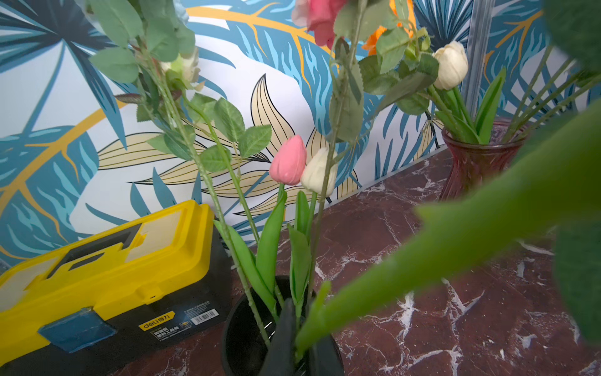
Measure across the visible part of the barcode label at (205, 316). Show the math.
True size ≈ 4.3 cm
Opposite edges: (193, 322), (217, 312)
Size in the image = √((217 − 193)² + (322 − 312)²) = 26 px
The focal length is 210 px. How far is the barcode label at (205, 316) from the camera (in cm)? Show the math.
Distance = focal length × true size / size in the image = 210 × 4.3 / 26 = 34.7 cm
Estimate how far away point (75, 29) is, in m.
0.319
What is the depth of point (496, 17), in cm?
56.4
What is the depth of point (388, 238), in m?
0.457
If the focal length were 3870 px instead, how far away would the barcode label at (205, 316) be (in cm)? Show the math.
Distance = focal length × true size / size in the image = 3870 × 4.3 / 26 = 640.0 cm
